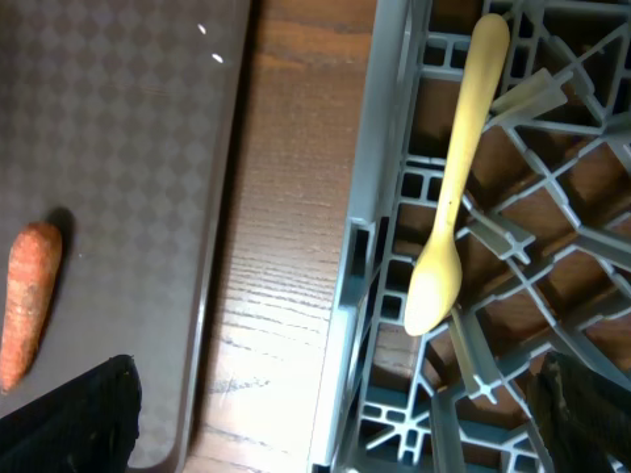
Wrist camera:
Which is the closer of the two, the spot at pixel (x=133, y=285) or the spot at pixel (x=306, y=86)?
Of the spot at pixel (x=133, y=285) and the spot at pixel (x=306, y=86), the lower depth value goes to the spot at pixel (x=306, y=86).
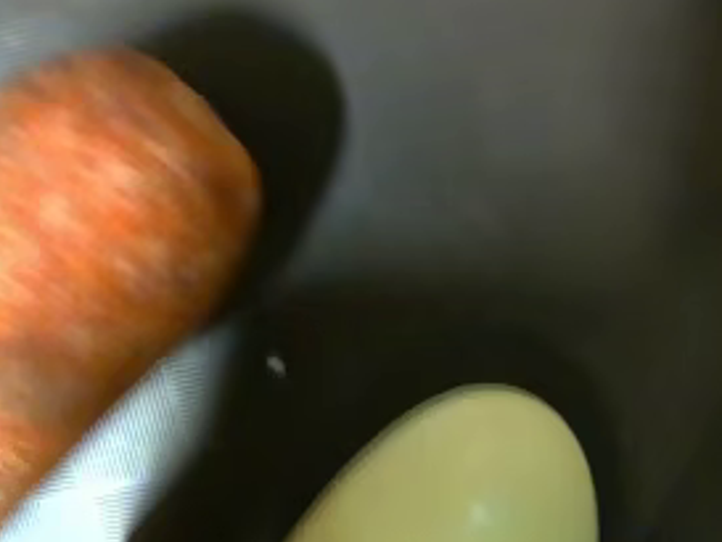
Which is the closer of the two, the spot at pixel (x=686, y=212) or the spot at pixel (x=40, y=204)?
Of the spot at pixel (x=686, y=212) and the spot at pixel (x=40, y=204), the lower depth value goes to the spot at pixel (x=40, y=204).
